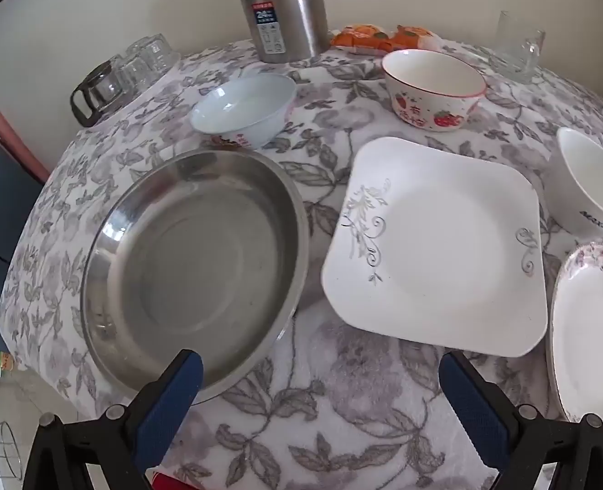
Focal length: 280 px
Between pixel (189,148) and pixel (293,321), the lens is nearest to pixel (293,321).
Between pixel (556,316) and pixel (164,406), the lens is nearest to pixel (164,406).
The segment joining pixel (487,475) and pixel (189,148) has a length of 437mm.
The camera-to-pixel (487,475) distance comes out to 112mm.
